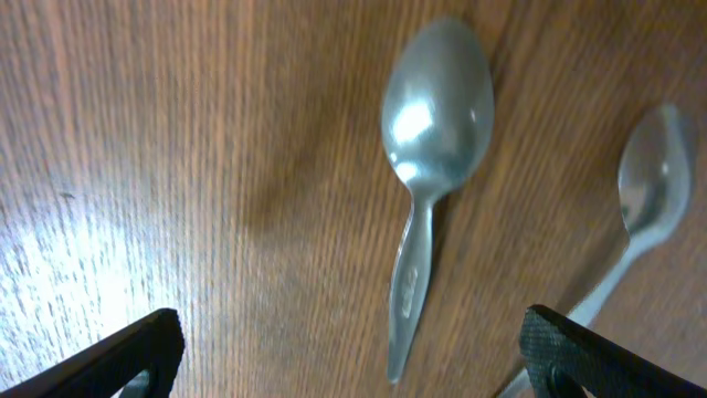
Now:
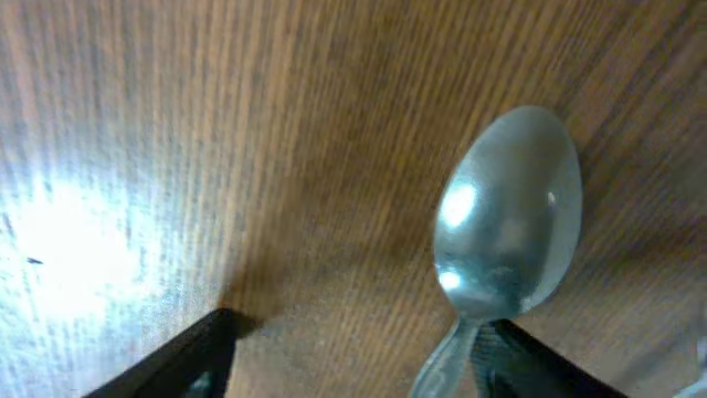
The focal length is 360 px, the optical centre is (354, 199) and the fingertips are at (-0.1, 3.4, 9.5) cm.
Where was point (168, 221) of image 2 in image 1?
[172, 149]
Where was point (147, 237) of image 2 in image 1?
[156, 165]
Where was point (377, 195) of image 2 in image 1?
[335, 108]
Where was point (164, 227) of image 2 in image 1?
[168, 154]
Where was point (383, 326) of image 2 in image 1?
[361, 236]
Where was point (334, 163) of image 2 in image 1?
[297, 83]
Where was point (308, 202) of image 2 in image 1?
[281, 119]
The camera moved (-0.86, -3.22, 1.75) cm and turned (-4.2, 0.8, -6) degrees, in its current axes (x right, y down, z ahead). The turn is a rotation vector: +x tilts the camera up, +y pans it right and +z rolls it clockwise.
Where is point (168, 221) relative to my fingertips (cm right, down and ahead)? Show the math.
Match in image 1: (172, 149)
Lens distortion: small
With the camera's turn undone = (172, 149) rotated by (4.2, -0.8, 6) degrees = (171, 102)
Shift in y = 102 - 221 = -119 px
Pixels from centre = 102 - 199 = -97 px
Depth = (focal length * move down - pixels from centre * move ahead) / shift = (360 * (-3.22) - (-97) * 1.75) / (-119) = (-1159.2 - (-169.75)) / (-119) = -989.45 / (-119) = 8.3 cm
Right of the camera = (x - centre x) * depth / focal length = (168 - 354) * 8.3 / 360 = -4.3 cm
Down from the camera = (y - centre y) * depth / focal length = (221 - 199) * 8.3 / 360 = 0.5 cm
Offset = (right, down, depth) - fingertips = (-4.3, 0.5, 8.3) - (-0.1, 3.4, 9.5) = (-4.2, -2.9, -1.2) cm
Would the fingertips close on that exact spot? no
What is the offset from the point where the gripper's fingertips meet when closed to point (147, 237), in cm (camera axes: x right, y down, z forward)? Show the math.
Match in image 1: (156, 165)
Lens distortion: small
With the camera's turn undone = (156, 165) rotated by (4.2, -0.8, 6) degrees = (153, 117)
Shift in y = 117 - 237 = -120 px
Pixels from centre = 117 - 199 = -82 px
Depth = (focal length * move down - pixels from centre * move ahead) / shift = (360 * (-3.22) - (-82) * 1.75) / (-120) = (-1159.2 - (-143.5)) / (-120) = -1015.7 / (-120) = 8.5 cm
Right of the camera = (x - centre x) * depth / focal length = (147 - 354) * 8.5 / 360 = -4.9 cm
Down from the camera = (y - centre y) * depth / focal length = (237 - 199) * 8.5 / 360 = 0.9 cm
Offset = (right, down, depth) - fingertips = (-4.9, 0.9, 8.5) - (-0.1, 3.4, 9.5) = (-4.8, -2.5, -1.0) cm
Would the fingertips close on that exact spot? no
